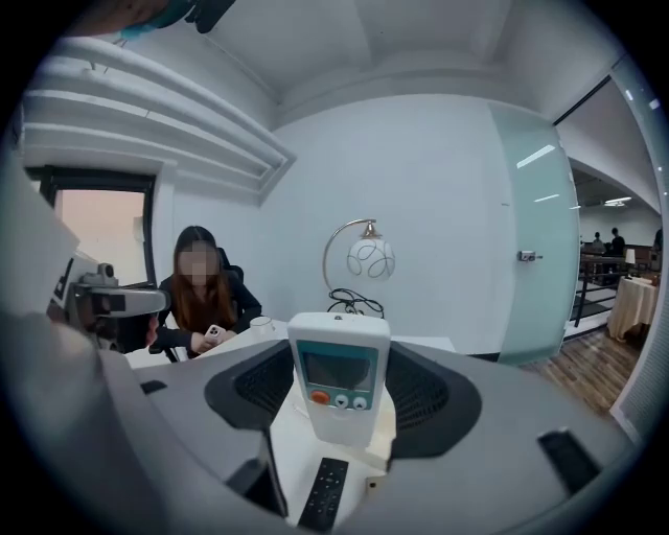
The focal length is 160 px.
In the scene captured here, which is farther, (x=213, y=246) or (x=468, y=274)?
(x=468, y=274)

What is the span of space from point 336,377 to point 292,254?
1500mm

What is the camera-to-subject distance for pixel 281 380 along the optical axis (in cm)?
7.4

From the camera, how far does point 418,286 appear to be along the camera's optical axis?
1140 mm

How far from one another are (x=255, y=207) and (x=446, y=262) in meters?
1.883

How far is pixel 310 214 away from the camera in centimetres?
138.1

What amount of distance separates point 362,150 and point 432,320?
1511 millimetres

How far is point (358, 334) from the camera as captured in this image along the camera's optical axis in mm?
74

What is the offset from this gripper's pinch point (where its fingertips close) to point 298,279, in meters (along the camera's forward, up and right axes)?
(1.407, -0.077, -0.387)

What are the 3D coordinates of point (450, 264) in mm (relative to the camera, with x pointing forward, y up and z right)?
(1041, 10, 831)

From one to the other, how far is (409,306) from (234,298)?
1226mm

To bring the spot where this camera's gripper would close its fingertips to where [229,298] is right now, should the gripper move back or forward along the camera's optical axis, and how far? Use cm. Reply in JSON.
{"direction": "forward", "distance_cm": 60.7}

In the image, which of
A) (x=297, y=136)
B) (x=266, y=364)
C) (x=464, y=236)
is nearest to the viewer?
(x=266, y=364)

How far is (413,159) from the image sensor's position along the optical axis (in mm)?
1027

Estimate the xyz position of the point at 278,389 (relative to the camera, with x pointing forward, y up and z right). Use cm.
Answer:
(7.0, -6.7, -3.3)

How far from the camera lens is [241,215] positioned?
1388mm

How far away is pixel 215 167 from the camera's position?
104.6 cm

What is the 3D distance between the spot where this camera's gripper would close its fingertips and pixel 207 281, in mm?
788

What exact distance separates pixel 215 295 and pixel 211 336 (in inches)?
7.85

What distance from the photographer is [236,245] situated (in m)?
1.349

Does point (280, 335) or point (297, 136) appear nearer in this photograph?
point (280, 335)

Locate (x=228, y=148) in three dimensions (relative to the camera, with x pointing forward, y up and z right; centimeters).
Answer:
(100.6, 101.0, -94.8)

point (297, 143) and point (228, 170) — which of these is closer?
point (228, 170)

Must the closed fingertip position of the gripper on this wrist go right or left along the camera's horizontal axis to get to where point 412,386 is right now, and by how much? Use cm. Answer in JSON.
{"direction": "right", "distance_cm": 4.2}

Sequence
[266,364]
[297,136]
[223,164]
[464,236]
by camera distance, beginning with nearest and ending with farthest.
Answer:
[266,364] < [464,236] < [223,164] < [297,136]

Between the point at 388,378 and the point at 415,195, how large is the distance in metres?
1.275

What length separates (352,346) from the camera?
7.6 centimetres
